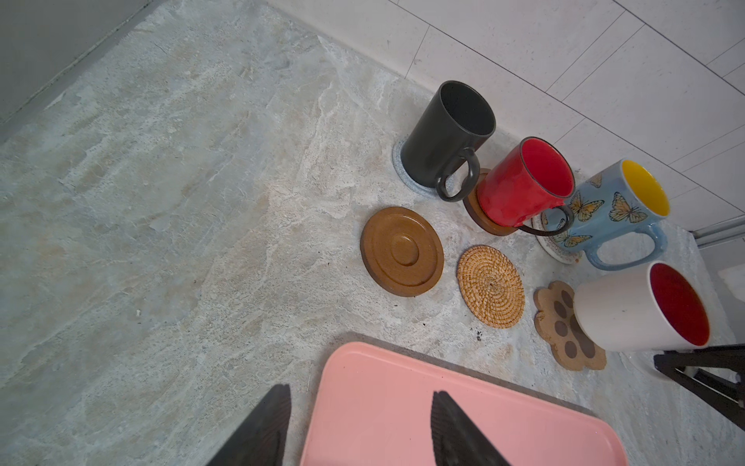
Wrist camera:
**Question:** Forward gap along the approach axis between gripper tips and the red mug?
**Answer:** About 25.8 cm

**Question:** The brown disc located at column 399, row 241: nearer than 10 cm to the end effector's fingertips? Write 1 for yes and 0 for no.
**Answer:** 0

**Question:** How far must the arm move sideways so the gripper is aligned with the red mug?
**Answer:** Right by 21.4 cm

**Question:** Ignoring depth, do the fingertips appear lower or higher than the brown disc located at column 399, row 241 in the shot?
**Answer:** Lower

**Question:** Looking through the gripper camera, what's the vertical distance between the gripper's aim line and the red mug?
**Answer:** Up by 0.6 cm

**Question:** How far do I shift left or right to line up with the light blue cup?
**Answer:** Right by 33.7 cm

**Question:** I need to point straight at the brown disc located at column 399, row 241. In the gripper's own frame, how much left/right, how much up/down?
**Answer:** Right by 5.4 cm; down by 5.5 cm

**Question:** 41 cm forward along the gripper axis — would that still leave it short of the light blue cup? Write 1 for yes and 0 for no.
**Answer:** 0

